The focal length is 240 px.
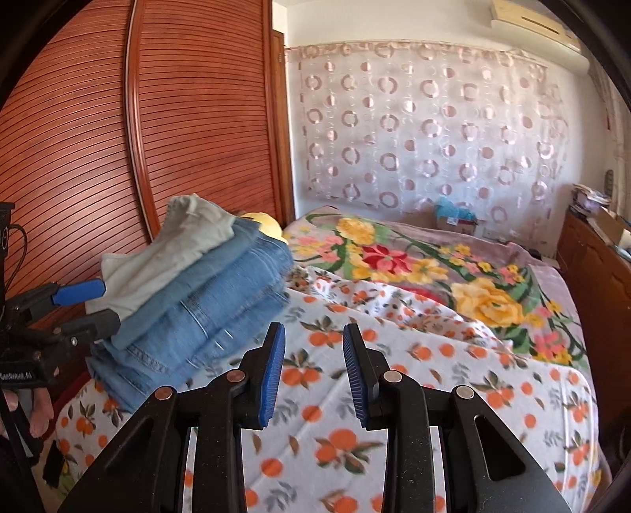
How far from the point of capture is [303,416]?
21.8cm

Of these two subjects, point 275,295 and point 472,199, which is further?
point 472,199

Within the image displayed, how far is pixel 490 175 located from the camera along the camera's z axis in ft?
4.481

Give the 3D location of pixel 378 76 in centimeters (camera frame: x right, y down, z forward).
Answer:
(49.5, -147.2, 139.0)

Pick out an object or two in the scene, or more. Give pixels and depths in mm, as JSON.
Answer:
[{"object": "folded pants", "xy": [189, 300], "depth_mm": 238}]

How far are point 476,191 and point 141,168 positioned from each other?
202.1 centimetres

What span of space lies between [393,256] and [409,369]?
2.559 feet

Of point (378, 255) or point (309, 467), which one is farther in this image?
point (378, 255)

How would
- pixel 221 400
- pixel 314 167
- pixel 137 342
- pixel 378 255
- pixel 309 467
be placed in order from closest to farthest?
pixel 221 400 → pixel 309 467 → pixel 137 342 → pixel 378 255 → pixel 314 167

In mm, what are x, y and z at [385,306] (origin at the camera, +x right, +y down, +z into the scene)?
(197, 106, 647)

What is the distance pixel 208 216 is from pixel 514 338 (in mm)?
860

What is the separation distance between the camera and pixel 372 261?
954 millimetres

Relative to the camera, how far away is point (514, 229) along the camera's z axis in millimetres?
1401

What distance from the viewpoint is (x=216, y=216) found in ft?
0.897

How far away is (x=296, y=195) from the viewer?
2.269 m

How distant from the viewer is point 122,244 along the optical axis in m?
0.604

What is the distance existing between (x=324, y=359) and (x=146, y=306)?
0.701 feet

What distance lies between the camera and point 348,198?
80.02 inches
